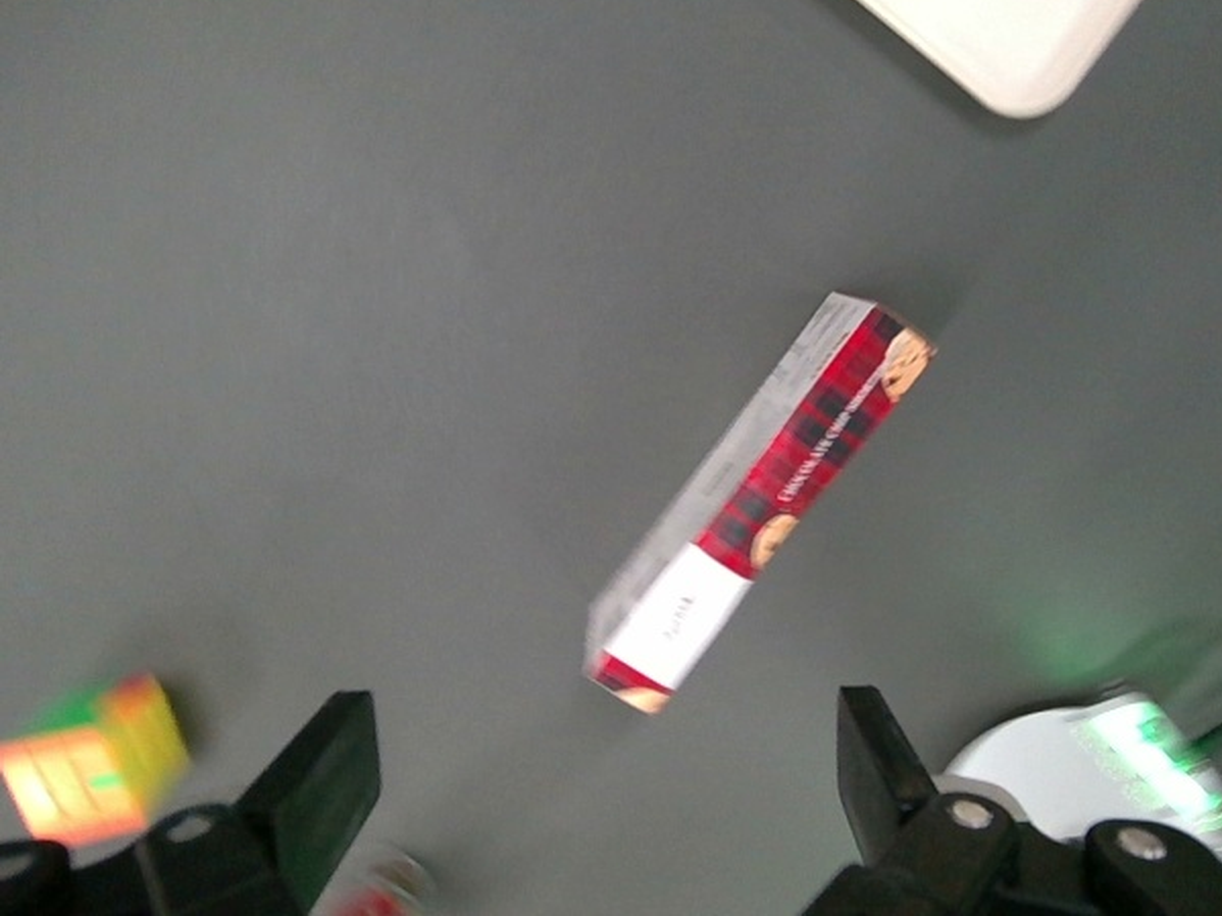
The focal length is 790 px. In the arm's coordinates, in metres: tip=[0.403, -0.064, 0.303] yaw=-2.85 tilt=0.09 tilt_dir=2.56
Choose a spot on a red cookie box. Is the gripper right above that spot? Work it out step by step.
Red cookie box: at (764, 496)
Spot straight below the gripper: (604, 409)
Offset right in the picture ≈ 0.075 m
Offset up in the picture ≈ -0.027 m
Picture right, in the arm's axes = (cos(yaw), sin(yaw)) = (cos(-2.85), sin(-2.85)) = (-0.958, -0.287)
Picture up, in the arm's axes = (-sin(yaw), cos(yaw)) = (0.287, -0.958)
Move = offset right * picture right + offset up * picture up = 0.075 * (-0.958, -0.287) + (-0.027) * (0.287, -0.958) = (-0.080, 0.004) m
New position = tip + move = (0.403, -0.064) + (-0.080, 0.004) = (0.323, -0.060) m
Length of the move = sqrt((-0.080)^2 + 0.004^2) = 0.080 m
Lined up (within 0.02 m)? 0.080 >= 0.02, so no
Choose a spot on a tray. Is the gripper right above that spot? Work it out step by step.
Tray: at (1000, 7)
Spot straight below the gripper: (604, 409)
Offset right in the picture ≈ 0.213 m
Offset up in the picture ≈ 0.209 m
Picture right, in the arm's axes = (cos(yaw), sin(yaw)) = (cos(-2.85), sin(-2.85)) = (-0.958, -0.287)
Picture up, in the arm's axes = (-sin(yaw), cos(yaw)) = (0.287, -0.958)
Move = offset right * picture right + offset up * picture up = 0.213 * (-0.958, -0.287) + 0.209 * (0.287, -0.958) = (-0.144, -0.261) m
New position = tip + move = (0.403, -0.064) + (-0.144, -0.261) = (0.259, -0.325) m
Length of the move = sqrt((-0.144)^2 + (-0.261)^2) = 0.298 m
Lined up (within 0.02 m)? 0.298 >= 0.02, so no
